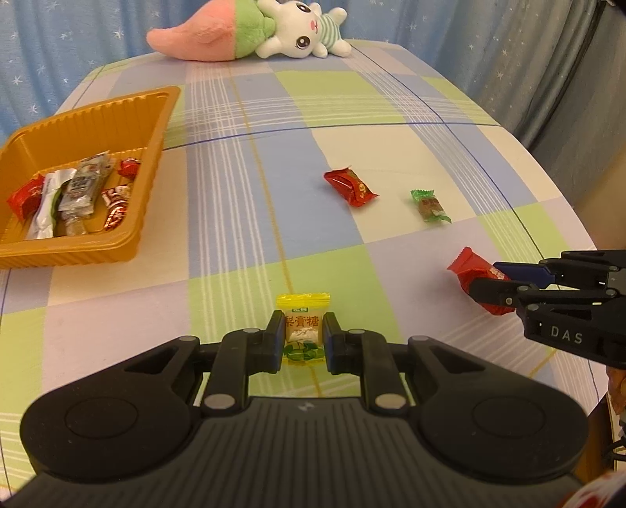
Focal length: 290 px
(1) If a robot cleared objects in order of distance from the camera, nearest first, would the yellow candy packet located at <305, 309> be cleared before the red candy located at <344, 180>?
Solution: Yes
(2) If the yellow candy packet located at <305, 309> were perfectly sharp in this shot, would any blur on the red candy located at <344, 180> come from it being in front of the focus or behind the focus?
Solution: Behind the focus
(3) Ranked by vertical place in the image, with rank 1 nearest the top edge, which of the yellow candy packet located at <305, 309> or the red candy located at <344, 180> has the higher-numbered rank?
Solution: The yellow candy packet
